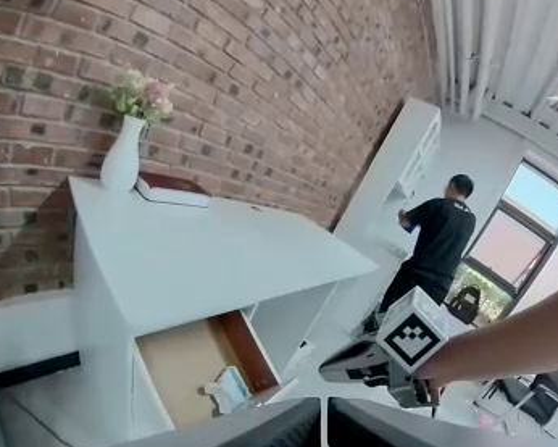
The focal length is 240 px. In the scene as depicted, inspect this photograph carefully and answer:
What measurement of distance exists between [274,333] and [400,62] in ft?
6.89

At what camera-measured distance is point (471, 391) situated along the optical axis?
1.74m

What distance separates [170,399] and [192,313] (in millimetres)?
270

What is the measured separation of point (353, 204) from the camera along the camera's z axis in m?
2.06

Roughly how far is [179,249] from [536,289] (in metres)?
3.96

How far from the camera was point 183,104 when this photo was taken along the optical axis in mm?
842

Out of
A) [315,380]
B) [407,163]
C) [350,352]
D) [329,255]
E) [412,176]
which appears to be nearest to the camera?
[350,352]

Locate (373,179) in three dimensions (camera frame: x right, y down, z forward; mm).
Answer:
(778, -390, 1982)

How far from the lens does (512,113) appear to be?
2231 millimetres

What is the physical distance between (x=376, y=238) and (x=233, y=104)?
5.195 ft

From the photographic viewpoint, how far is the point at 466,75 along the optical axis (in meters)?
1.88

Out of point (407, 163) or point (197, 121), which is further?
point (407, 163)

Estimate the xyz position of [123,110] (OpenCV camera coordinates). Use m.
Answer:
(-0.431, -0.323, 0.639)

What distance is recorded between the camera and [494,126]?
2.42 meters

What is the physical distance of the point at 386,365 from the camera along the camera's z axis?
26.5cm

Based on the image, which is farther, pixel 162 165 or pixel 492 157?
pixel 492 157

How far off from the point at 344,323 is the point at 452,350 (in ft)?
6.51

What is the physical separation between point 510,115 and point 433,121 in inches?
70.58

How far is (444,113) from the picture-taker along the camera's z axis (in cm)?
279.4

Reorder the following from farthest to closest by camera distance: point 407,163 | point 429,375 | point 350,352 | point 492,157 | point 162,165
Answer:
point 492,157
point 407,163
point 162,165
point 350,352
point 429,375

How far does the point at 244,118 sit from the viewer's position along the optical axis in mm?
1053

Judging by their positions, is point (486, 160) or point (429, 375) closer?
point (429, 375)

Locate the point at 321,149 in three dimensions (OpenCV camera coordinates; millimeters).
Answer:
(257, -473, 1538)
